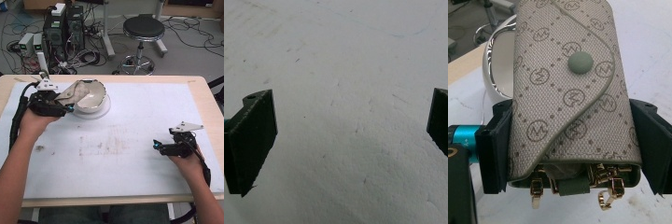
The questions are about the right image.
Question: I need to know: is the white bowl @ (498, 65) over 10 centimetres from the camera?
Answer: Yes

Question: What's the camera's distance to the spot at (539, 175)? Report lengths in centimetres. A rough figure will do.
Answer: 8 centimetres from the camera.

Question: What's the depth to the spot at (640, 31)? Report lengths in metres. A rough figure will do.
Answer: That's 0.37 metres.

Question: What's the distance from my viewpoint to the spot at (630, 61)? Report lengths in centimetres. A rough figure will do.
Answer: I'd say 33 centimetres.

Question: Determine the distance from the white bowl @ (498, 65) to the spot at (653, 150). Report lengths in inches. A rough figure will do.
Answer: Around 6 inches.

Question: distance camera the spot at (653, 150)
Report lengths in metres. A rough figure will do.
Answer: 0.08 metres, roughly.

